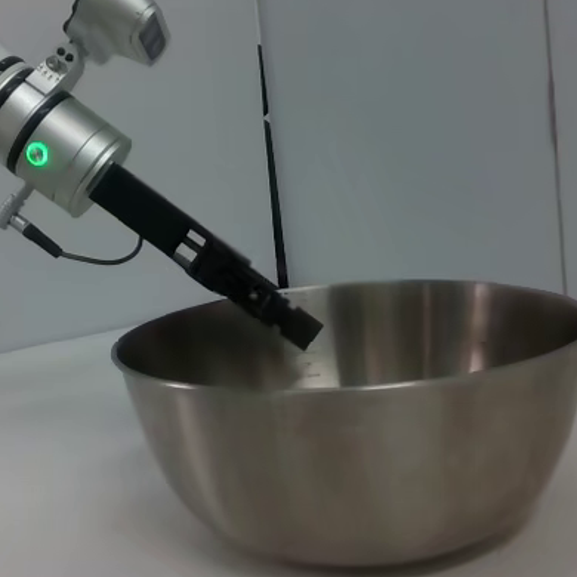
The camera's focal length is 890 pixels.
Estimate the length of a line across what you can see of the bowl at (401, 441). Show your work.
True size ≈ 17.5 cm
Edges: (147, 437), (574, 412)
Size in pixels = √((574 - 147)² + (437 - 412)²) = 428 px
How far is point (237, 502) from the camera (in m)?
0.359
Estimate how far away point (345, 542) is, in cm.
34.8
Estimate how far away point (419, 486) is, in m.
0.335
